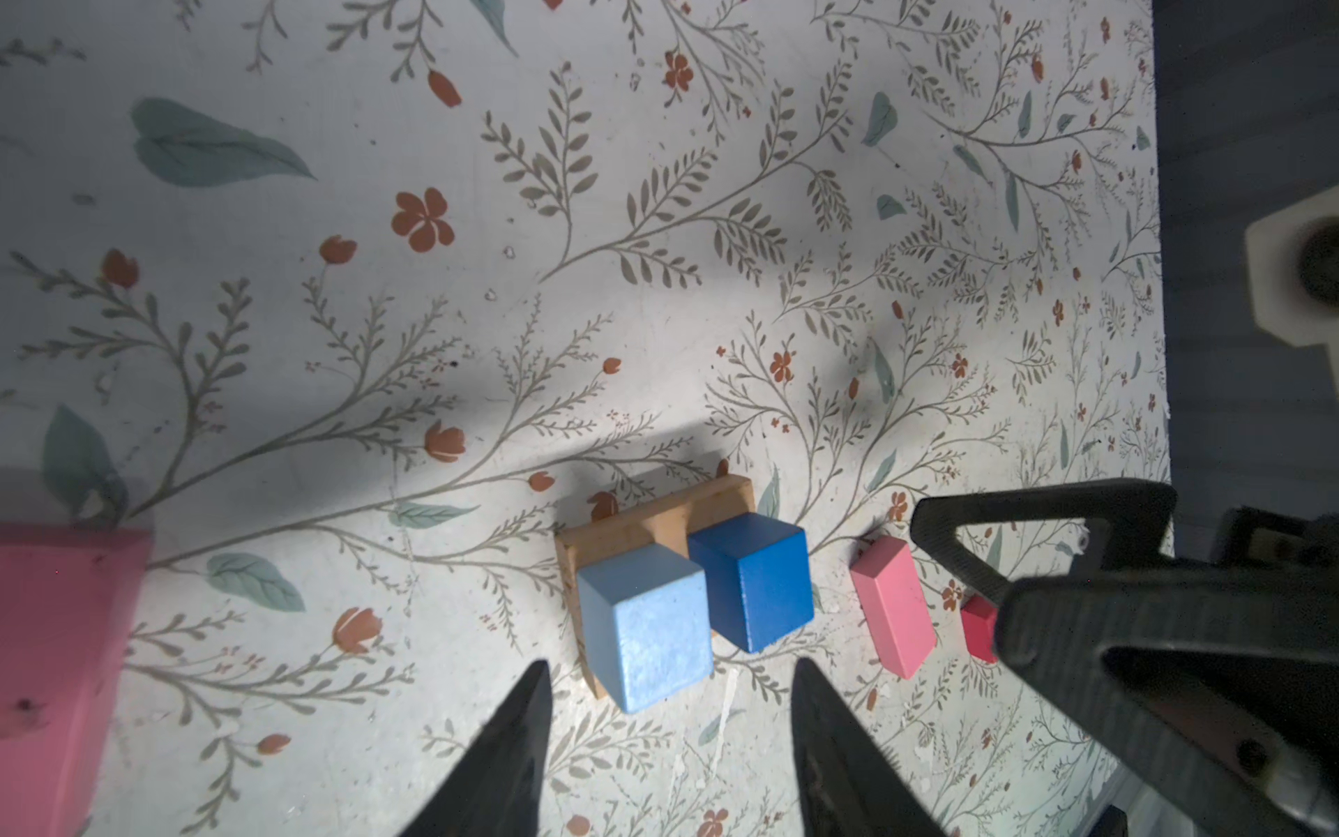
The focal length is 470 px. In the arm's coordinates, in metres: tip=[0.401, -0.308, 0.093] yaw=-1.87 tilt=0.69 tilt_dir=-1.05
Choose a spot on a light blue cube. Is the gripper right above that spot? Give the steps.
Light blue cube: pixel (646, 626)
Where the gripper would land: (593, 620)
Gap right in the picture ≈ 0.012 m
Gap up in the picture ≈ -0.001 m
Picture right, in the arm's axes = (cos(yaw), sin(yaw)) = (cos(-1.87), sin(-1.87)) = (-0.295, -0.956)
Picture up, in the arm's axes = (-sin(yaw), cos(yaw)) = (0.956, -0.295)
Move = gap right × picture right + gap up × picture up = 0.012 × (-0.295, -0.956) + (-0.001) × (0.956, -0.295) = (-0.004, -0.011) m
New position = tip + move = (0.401, -0.308) + (-0.004, -0.011) = (0.397, -0.319) m
Distance to move = √((-0.004)² + (-0.011)²) = 0.012 m
Lined up (within 0.02 m)? 0.012 < 0.02, so yes
